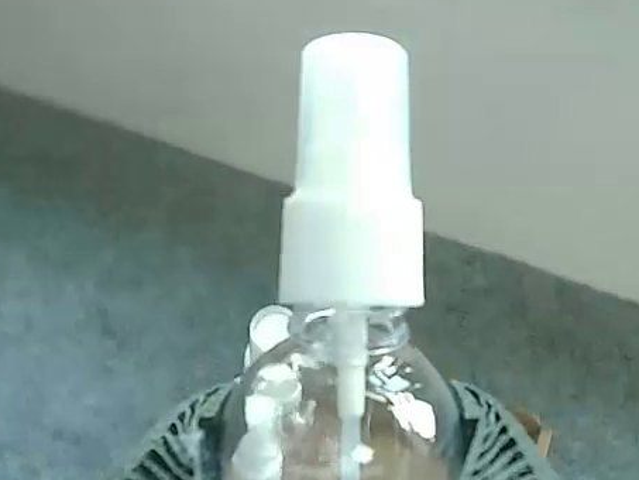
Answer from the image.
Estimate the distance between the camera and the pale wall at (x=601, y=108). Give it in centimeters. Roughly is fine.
38
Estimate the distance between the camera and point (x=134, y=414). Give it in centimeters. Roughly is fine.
36
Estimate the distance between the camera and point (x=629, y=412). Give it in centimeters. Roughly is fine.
37
